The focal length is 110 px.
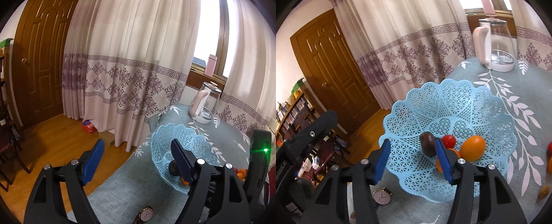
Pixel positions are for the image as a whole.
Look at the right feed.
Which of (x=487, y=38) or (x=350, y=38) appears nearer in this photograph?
(x=487, y=38)

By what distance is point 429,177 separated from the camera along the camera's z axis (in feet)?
0.43

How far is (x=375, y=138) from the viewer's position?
4.388 ft

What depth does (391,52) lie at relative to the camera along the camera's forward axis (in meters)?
0.96

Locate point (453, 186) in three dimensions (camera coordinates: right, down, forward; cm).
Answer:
(5.2, 9.4, 10.6)

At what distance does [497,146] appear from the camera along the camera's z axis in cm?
11.9

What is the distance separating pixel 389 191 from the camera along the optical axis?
0.14 meters

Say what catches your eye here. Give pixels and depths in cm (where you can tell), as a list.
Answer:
- orange fruit (473, 148): 12.7 cm
- red tomato (448, 140): 15.5 cm
- wooden door (333, 69): 112.5 cm
- light blue lattice basket (448, 107): 22.1 cm
- grey-green leaf-pattern tablecloth (526, 86)
- dark brown fruit (427, 143): 14.0 cm

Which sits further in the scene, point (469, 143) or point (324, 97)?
point (324, 97)

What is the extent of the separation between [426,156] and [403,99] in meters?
1.20

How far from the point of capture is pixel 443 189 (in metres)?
0.10

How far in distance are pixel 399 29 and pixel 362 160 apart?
0.77m

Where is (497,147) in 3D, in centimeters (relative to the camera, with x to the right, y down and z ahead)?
(12.9, 5.2, 11.8)

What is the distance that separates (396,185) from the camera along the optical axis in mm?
154

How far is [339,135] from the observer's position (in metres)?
1.32

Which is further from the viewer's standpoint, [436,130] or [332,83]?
[332,83]

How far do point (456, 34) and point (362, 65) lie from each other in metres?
1.19

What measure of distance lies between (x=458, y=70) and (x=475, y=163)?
31.0cm
